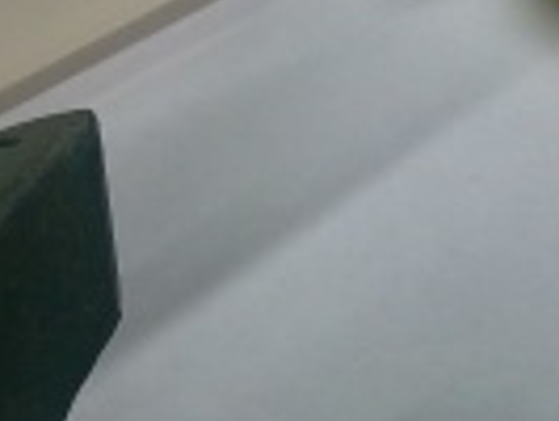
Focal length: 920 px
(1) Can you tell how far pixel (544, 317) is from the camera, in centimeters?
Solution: 13.8 centimeters
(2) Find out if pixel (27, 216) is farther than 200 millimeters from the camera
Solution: no
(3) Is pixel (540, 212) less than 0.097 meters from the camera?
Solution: no
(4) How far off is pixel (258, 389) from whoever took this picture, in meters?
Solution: 0.137 meters
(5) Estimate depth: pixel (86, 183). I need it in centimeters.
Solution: 9.6 centimeters
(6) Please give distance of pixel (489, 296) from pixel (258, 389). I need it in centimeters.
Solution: 3.8 centimeters
